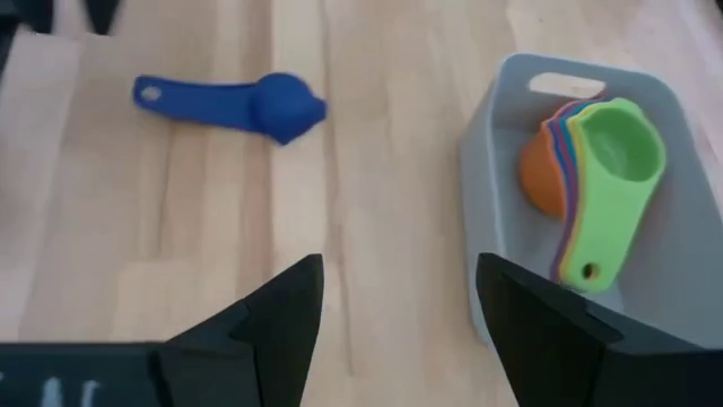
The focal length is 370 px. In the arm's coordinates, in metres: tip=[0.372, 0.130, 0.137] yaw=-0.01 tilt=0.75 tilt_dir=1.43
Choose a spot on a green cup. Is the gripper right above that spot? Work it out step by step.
Green cup: pixel (616, 147)
Where the gripper would land: (354, 313)
Error right in the image ≈ 0.172 m
Error up in the image ≈ 0.106 m
Image right, in the arm's axes = (cos(yaw), sin(yaw)) = (cos(-0.01), sin(-0.01)) = (1.000, -0.010)
Image up, in the arm's axes = (-sin(yaw), cos(yaw)) = (0.010, 1.000)
Move = error right × image right + error up × image up = 0.172 × (1.000, -0.010) + 0.106 × (0.010, 1.000) = (0.173, 0.104) m
Goal = tip + move = (0.372, 0.130) + (0.173, 0.104) = (0.545, 0.234) m
Length of the move = √(0.173² + 0.104²) = 0.202 m
Lined up (within 0.02 m)? 0.202 ≥ 0.02, so no
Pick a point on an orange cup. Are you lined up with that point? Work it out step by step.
Orange cup: pixel (537, 180)
Where the gripper would land: (354, 313)
Error right in the image ≈ 0.134 m
Error up in the image ≈ 0.096 m
Image right, in the arm's axes = (cos(yaw), sin(yaw)) = (cos(-0.01), sin(-0.01)) = (1.000, -0.010)
Image up, in the arm's axes = (-sin(yaw), cos(yaw)) = (0.010, 1.000)
Move = error right × image right + error up × image up = 0.134 × (1.000, -0.010) + 0.096 × (0.010, 1.000) = (0.135, 0.095) m
Goal = tip + move = (0.372, 0.130) + (0.135, 0.095) = (0.507, 0.225) m
Length of the move = √(0.135² + 0.095²) = 0.165 m
Lined up (within 0.02 m)? 0.165 ≥ 0.02, so no
